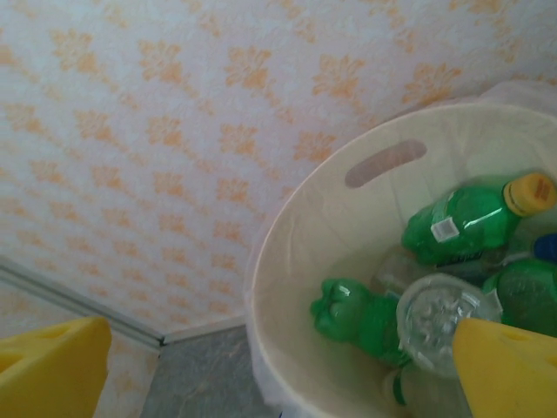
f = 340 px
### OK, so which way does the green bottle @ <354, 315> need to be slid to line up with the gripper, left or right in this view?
left

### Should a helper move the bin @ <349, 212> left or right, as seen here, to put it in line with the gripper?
left

